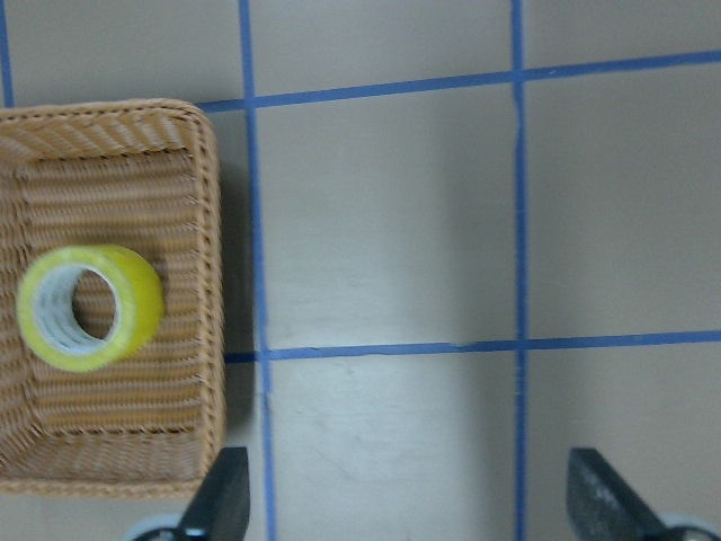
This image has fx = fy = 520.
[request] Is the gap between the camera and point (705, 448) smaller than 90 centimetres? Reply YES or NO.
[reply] YES
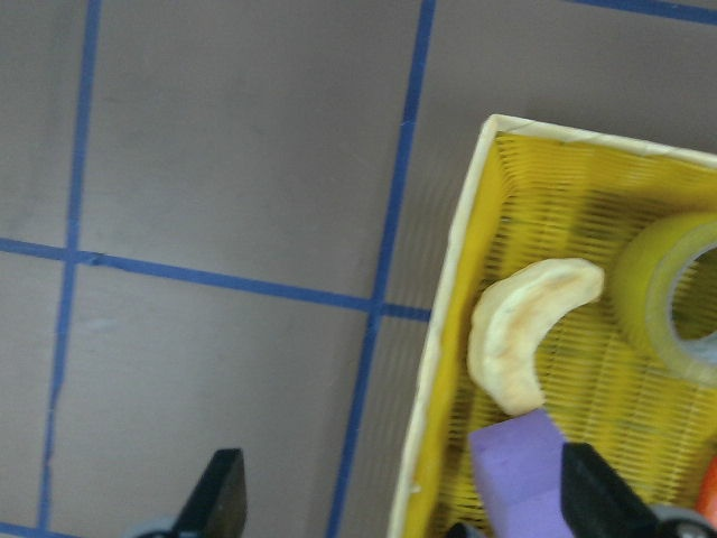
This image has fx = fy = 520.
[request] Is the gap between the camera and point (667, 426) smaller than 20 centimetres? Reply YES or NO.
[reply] NO
